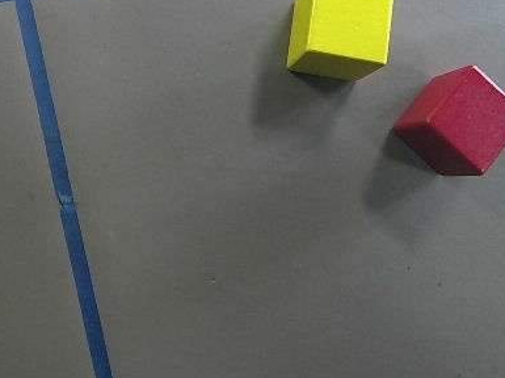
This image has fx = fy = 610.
<question>How wide is the red block at (459, 124) where the fingers would close on it?</question>
<answer>6.6 cm</answer>
<question>Calculate the distance from the red block at (459, 124) to the yellow block at (344, 15).</question>
<answer>9.5 cm</answer>
<question>Estimate the distance between the camera and the yellow block at (344, 15).</question>
<answer>36.0 cm</answer>
